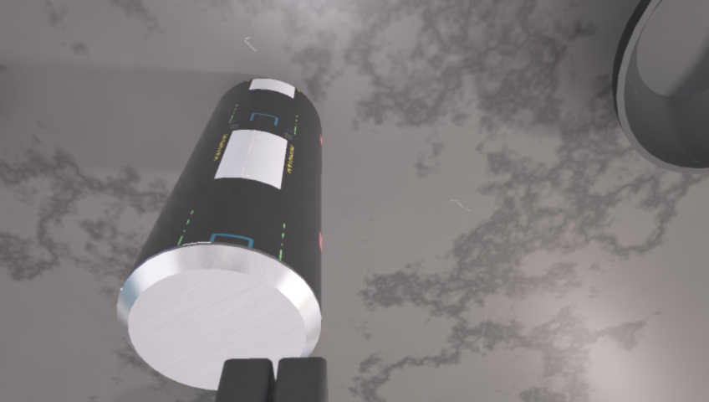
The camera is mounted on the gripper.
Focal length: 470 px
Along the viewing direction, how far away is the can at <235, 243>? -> 4.5 inches
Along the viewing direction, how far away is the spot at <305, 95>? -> 8.7 inches
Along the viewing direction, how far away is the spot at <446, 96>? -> 9.1 inches
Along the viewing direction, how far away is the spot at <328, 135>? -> 9.4 inches
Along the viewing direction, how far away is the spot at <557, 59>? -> 8.9 inches
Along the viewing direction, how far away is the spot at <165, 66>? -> 8.5 inches
